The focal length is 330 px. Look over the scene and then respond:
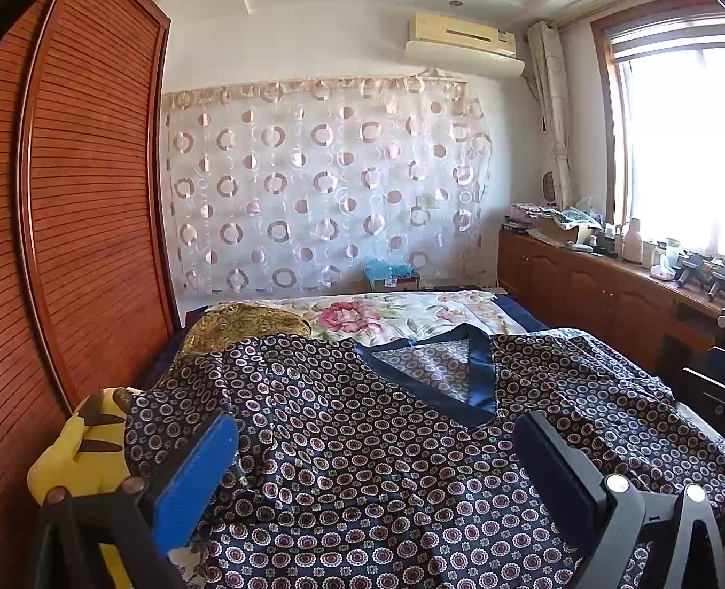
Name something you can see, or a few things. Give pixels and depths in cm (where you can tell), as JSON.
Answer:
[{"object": "slatted wooden wardrobe", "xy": [59, 232]}, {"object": "yellow plush toy", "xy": [75, 461]}, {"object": "gold cushion", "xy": [246, 328], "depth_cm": 46.9}, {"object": "plain blue V-neck band", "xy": [482, 388]}]

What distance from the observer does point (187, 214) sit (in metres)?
1.94

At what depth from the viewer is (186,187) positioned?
1880 millimetres

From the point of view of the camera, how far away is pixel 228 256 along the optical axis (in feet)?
6.78

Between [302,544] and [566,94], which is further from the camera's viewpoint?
[566,94]

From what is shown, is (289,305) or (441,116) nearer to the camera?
(289,305)

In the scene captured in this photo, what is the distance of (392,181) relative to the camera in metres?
2.08

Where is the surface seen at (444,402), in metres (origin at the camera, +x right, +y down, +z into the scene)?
(0.098, 0.128, 0.367)

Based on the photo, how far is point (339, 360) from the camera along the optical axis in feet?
1.46

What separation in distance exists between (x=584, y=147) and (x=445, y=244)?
1.24m

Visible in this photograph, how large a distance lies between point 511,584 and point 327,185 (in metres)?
2.12

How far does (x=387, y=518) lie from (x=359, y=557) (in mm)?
44

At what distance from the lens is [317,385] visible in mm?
385

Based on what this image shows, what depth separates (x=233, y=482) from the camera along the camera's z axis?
0.705 feet

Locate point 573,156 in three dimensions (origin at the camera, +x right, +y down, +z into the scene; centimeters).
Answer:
(143.0, -98.5, 177.5)

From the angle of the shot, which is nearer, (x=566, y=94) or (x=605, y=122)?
(x=605, y=122)

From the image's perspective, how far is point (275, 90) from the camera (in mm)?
1786

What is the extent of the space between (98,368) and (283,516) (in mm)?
804
